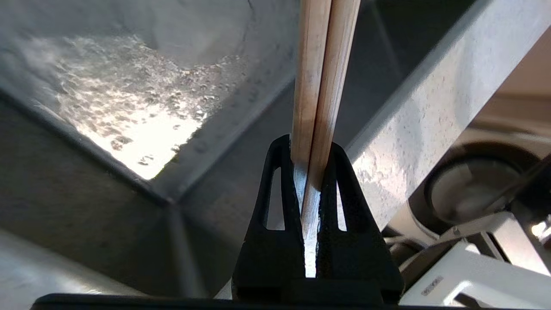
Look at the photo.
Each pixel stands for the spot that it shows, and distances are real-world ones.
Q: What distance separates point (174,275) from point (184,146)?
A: Roughly 0.208 m
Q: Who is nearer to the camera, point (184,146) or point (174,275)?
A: Point (174,275)
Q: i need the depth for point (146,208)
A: Roughly 0.352 m
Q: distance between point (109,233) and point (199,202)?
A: Roughly 0.156 m
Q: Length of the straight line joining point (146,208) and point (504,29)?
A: Roughly 0.483 m
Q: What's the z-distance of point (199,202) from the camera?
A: Roughly 0.394 m
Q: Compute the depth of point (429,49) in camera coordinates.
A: Roughly 0.312 m
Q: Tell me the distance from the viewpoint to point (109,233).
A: Roughly 0.242 m
